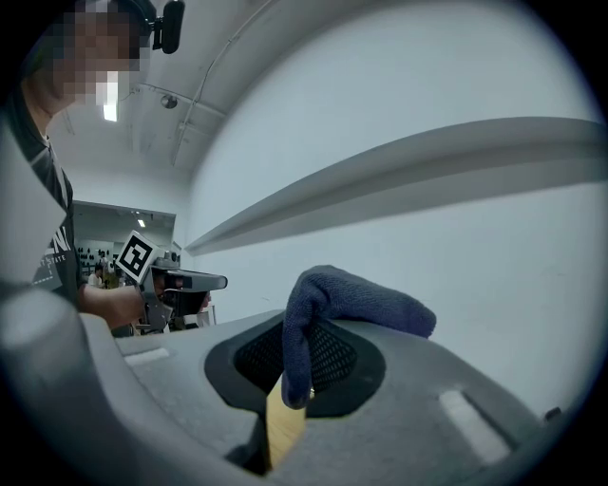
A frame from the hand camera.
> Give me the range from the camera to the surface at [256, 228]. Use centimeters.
89.0 centimeters
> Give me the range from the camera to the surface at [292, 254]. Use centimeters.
67.8 centimeters
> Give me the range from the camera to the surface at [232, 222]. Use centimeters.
88.0 centimeters
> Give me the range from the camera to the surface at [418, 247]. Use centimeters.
36.1 centimeters
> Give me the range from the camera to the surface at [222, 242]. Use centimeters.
124.4 centimeters
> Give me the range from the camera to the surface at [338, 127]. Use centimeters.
37.7 centimeters
